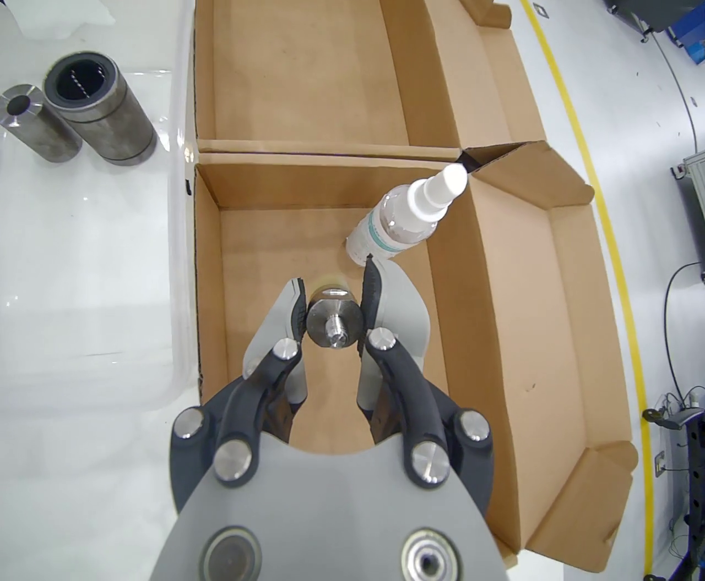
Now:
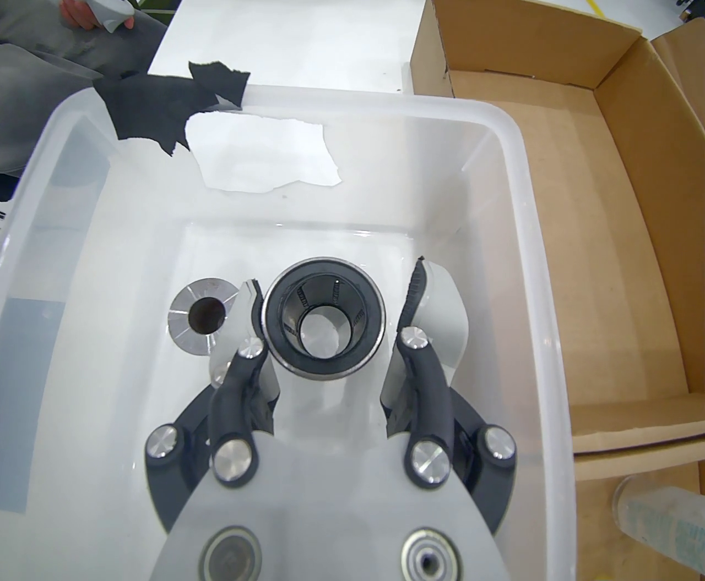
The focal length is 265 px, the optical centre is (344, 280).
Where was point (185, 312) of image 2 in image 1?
[6, 105]
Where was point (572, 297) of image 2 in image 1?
[322, 118]
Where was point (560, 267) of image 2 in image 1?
[315, 98]
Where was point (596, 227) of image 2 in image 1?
[350, 73]
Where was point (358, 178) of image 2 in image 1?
[125, 16]
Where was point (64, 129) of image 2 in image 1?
out of view
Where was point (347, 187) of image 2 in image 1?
[123, 26]
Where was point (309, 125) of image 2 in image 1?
out of view
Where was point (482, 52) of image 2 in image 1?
out of view
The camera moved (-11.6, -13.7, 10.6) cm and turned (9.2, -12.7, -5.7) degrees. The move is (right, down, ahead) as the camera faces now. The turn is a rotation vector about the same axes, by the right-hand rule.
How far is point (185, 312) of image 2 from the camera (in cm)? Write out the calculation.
Match in image 1: (6, 105)
Lens distortion: too large to triangulate
Depth by eye ≈ 12.8 cm
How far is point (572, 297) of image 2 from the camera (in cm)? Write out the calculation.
Match in image 1: (322, 118)
Lens distortion: too large to triangulate
Depth by eye ≈ 18.8 cm
